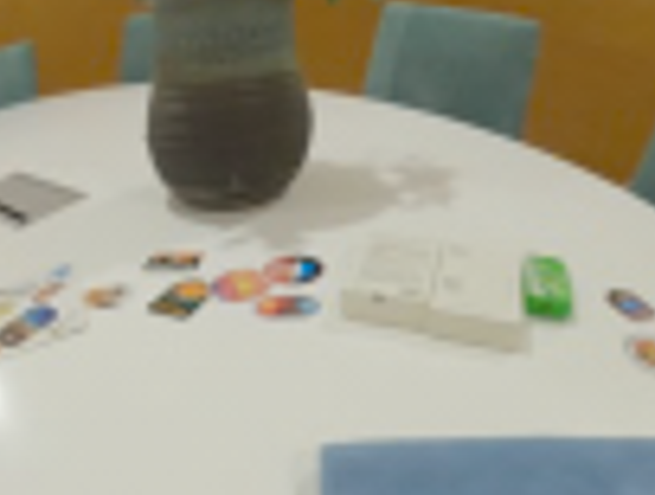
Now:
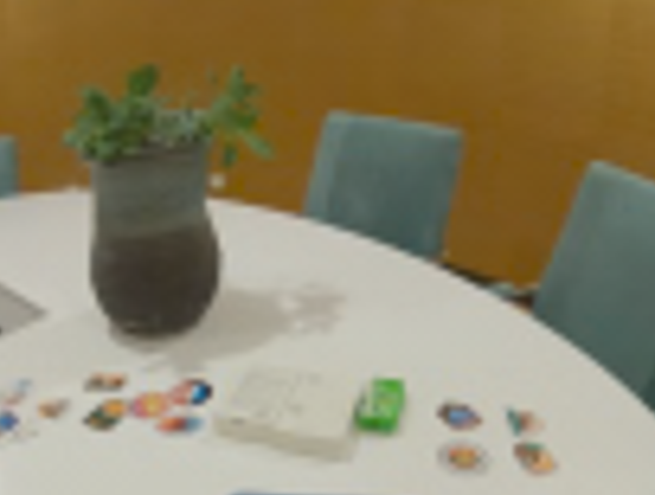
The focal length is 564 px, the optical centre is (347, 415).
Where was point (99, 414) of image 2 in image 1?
[171, 298]
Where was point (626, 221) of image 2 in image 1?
out of view
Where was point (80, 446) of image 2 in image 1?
[147, 339]
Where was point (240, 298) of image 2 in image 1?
[329, 170]
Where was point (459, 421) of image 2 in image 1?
[632, 311]
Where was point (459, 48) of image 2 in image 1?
out of view
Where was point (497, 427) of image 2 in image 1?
out of view
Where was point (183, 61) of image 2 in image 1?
out of view
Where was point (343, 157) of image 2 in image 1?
[406, 45]
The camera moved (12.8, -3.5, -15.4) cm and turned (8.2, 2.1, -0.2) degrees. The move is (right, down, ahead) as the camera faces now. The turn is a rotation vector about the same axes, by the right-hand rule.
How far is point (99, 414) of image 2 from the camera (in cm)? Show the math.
Match in image 1: (171, 298)
Lens distortion: too large to triangulate
Depth by eye ≈ 65.4 cm
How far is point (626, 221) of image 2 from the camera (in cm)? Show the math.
Match in image 1: out of view, so can't triangulate
Depth by eye ≈ 107.1 cm
